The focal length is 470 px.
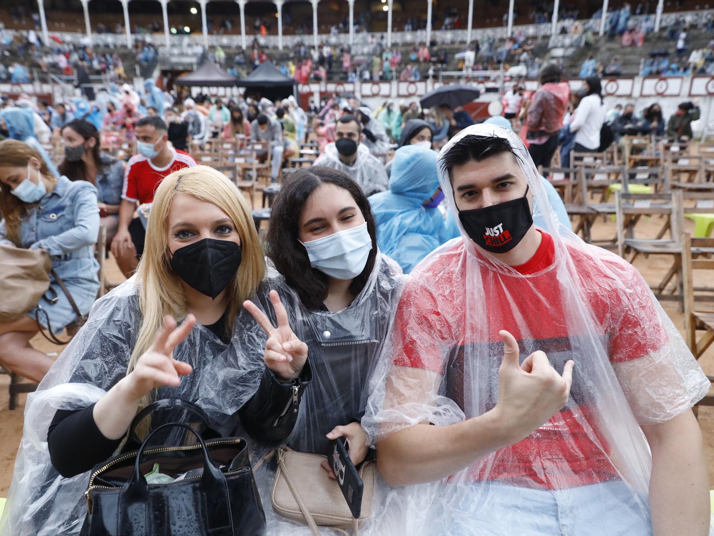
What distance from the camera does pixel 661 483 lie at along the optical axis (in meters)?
1.40

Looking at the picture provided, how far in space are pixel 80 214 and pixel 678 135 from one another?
1589 centimetres

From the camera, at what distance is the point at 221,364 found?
60.1 inches

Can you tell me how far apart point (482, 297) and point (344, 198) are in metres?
0.61

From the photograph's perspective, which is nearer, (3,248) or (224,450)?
(224,450)

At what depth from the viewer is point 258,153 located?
11.0 metres

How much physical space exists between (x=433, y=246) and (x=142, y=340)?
2224 mm

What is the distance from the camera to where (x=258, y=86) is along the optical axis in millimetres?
22867

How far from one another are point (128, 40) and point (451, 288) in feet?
140

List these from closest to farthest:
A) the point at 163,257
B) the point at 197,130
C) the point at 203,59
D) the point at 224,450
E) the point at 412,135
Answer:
the point at 224,450, the point at 163,257, the point at 412,135, the point at 197,130, the point at 203,59

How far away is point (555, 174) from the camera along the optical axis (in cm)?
978

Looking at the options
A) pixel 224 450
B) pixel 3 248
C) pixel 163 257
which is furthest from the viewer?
pixel 3 248

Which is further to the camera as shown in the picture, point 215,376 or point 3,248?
point 3,248

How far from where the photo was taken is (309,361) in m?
1.57

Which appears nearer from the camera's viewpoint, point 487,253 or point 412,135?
point 487,253

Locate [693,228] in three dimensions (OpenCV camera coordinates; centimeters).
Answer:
(460, -53, 656)

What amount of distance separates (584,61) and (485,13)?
13230 mm

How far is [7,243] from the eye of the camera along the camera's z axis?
2805 mm

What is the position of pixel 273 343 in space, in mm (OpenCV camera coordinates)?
(-240, 217, 1335)

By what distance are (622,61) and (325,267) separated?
105ft

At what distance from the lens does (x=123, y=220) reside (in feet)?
14.1

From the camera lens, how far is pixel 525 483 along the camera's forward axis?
147cm

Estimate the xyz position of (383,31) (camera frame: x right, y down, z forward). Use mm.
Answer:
(2197, -20233, 40209)
